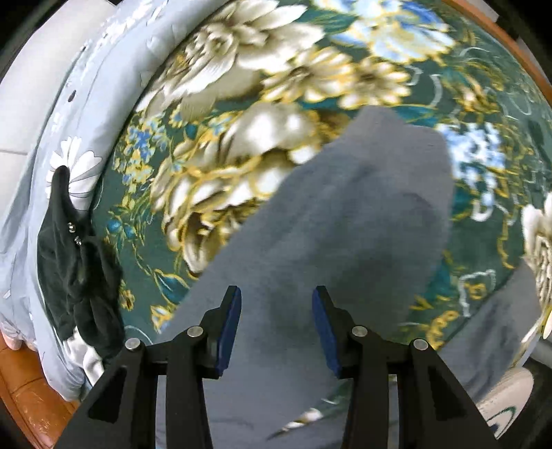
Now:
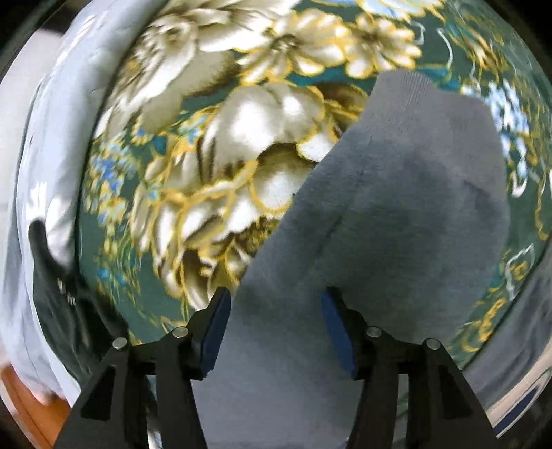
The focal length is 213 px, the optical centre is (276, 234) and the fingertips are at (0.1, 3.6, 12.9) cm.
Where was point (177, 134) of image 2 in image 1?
[206, 126]
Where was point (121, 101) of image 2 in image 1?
[165, 87]
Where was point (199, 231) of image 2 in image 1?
[206, 201]
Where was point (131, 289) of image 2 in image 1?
[136, 241]
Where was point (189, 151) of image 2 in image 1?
[212, 140]
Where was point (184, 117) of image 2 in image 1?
[214, 115]
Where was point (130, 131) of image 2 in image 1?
[169, 114]
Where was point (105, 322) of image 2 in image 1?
[104, 268]
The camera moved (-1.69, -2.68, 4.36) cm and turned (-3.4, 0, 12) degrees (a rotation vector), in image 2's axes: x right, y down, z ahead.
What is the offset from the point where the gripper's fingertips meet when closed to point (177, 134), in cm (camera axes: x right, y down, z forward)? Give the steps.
In image 1: (206, 126)
Lens distortion: too large to triangulate
Depth by eye ≈ 14.1 cm
Right of the camera ≈ -7.7 cm
Down from the camera ≈ -7.9 cm
From the fingertips = (right, down, depth) - fingertips = (-7.7, -7.9, 14.1) - (0.1, 3.6, 12.9) = (-7.8, -11.5, 1.2) cm
If I closed now, would that point be between the fingertips? no
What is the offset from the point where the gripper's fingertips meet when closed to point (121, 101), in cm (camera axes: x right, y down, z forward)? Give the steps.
In image 1: (165, 87)
Lens distortion: too large to triangulate
Depth by eye ≈ 14.7 cm
Right of the camera ≈ -16.6 cm
Down from the camera ≈ -14.3 cm
From the fingertips = (right, down, depth) - fingertips = (-16.6, -14.3, 14.7) - (0.1, 3.6, 12.9) = (-16.7, -17.9, 1.8) cm
If I closed now, would that point be between the fingertips? no
